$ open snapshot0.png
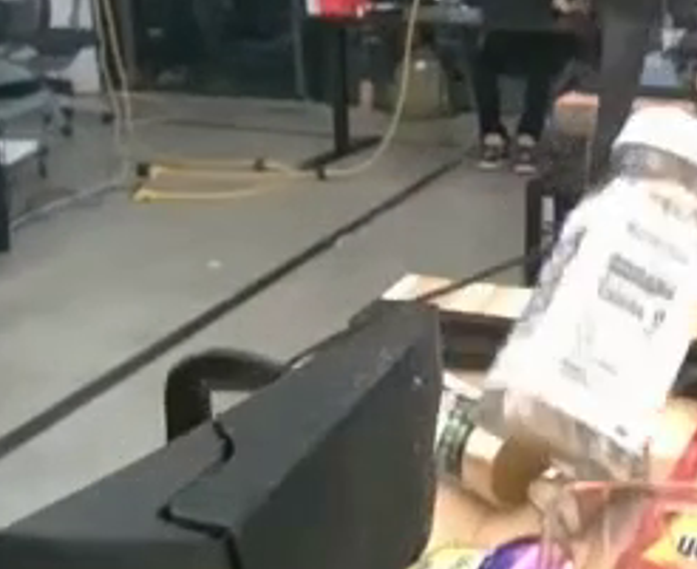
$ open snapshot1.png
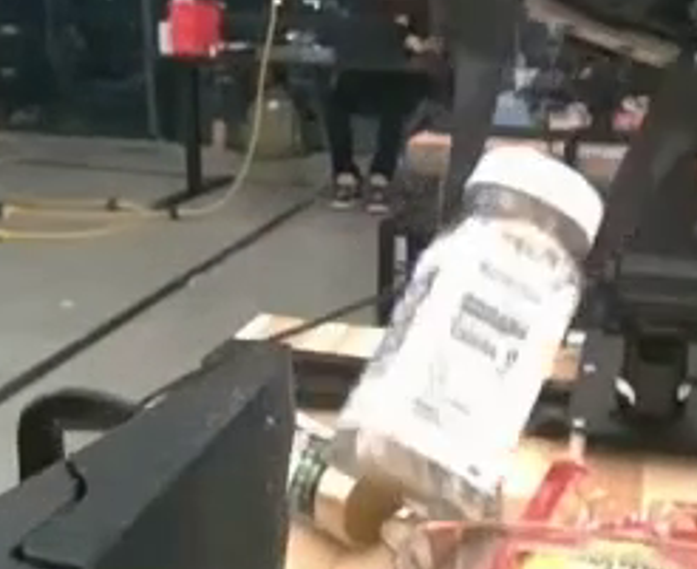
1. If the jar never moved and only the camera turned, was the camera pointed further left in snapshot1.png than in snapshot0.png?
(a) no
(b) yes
a
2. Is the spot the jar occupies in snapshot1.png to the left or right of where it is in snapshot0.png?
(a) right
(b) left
b
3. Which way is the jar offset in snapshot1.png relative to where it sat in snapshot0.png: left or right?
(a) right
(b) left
b
